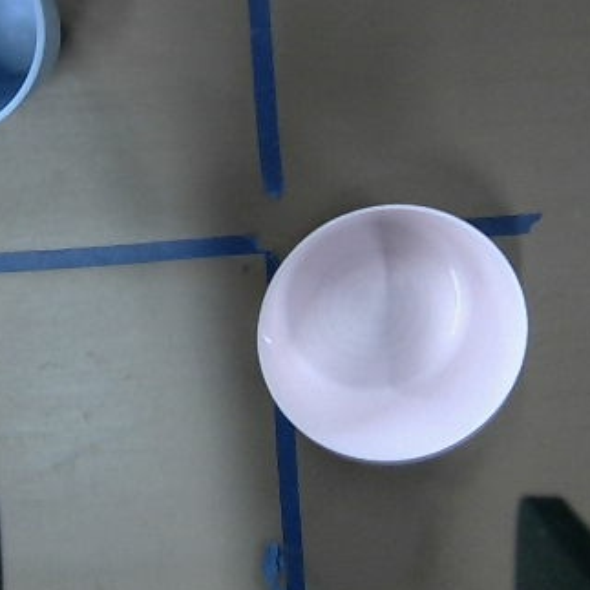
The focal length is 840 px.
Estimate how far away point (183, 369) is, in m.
0.424
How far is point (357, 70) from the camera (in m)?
0.396
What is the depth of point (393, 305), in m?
0.414
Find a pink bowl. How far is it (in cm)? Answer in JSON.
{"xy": [393, 329], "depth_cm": 41.7}
